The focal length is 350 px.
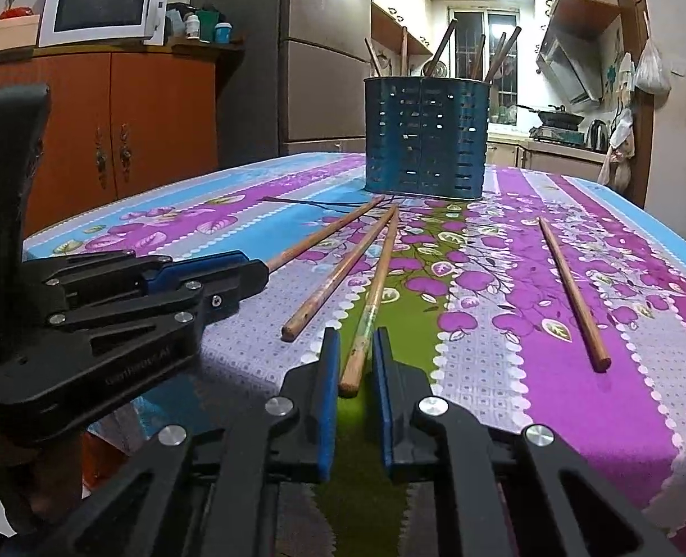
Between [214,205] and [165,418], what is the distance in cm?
26.9

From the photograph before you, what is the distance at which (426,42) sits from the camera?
2688 millimetres

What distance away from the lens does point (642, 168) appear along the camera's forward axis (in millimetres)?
1020

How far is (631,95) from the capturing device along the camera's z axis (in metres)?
0.953

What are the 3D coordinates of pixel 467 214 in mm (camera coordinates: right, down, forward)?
(122, -62, 321)

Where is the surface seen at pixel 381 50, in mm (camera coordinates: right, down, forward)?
(342, -2142, 2719)

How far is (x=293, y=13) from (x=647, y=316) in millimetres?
1182

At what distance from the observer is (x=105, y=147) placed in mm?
713

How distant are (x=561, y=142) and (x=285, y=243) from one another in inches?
90.31

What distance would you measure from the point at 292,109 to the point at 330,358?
42.24 inches

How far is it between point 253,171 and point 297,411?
1.933ft

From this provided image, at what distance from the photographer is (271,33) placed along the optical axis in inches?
35.73

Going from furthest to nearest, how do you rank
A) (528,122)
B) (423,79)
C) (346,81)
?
(528,122), (346,81), (423,79)

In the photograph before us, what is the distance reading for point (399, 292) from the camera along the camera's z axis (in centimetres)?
18.0

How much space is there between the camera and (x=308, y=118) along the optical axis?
3.521 feet

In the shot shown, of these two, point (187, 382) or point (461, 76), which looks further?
point (461, 76)

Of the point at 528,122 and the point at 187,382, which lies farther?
the point at 528,122

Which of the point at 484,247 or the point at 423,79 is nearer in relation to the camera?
the point at 484,247

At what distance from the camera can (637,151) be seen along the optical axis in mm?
1029

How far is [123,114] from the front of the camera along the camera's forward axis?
28.80 inches

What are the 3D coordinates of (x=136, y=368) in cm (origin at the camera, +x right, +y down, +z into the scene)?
(-6.4, 2.8, 9.0)

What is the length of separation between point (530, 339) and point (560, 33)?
2534 mm

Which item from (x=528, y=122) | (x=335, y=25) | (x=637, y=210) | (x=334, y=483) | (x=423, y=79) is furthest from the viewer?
(x=528, y=122)
